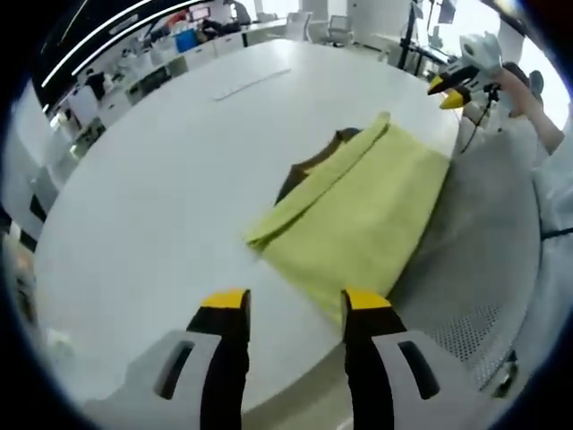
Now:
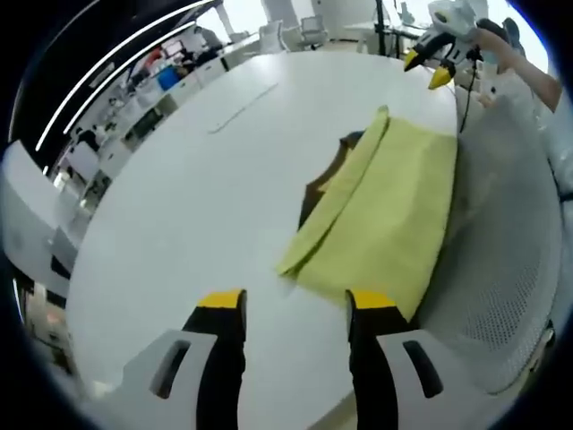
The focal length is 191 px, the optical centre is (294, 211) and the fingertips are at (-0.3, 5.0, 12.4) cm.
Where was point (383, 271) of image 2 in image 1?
[350, 262]
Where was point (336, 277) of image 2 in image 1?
[302, 257]
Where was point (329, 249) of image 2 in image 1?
[300, 229]
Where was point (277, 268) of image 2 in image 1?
[246, 236]
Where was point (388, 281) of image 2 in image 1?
[353, 273]
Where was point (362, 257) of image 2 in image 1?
[331, 244]
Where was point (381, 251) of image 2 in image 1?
[352, 243]
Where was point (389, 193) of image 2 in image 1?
[370, 191]
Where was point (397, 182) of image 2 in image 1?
[381, 183]
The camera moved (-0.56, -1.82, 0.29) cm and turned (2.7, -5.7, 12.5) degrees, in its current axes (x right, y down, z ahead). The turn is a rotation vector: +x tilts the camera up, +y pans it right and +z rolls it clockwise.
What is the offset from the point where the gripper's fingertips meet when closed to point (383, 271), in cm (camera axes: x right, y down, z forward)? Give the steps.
Match in image 1: (350, 262)
Lens distortion: too large to triangulate
Estimated depth ≈ 19.4 cm
Right of the camera ≈ 10.3 cm
Down from the camera ≈ 6.9 cm
From the fingertips = (right, down, depth) - fingertips = (10.3, 6.9, 19.4) - (-0.3, 5.0, 12.4) = (10.6, 1.9, 7.0) cm
If I closed now, would that point be between the fingertips? no
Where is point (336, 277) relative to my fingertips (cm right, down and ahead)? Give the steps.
Match in image 1: (302, 257)
Lens distortion: too large to triangulate
Estimated depth ≈ 21.2 cm
Right of the camera ≈ 5.0 cm
Down from the camera ≈ 7.8 cm
From the fingertips = (right, down, depth) - fingertips = (5.0, 7.8, 21.2) - (-0.3, 5.0, 12.4) = (5.3, 2.8, 8.8) cm
If I closed now, would that point be between the fingertips? no
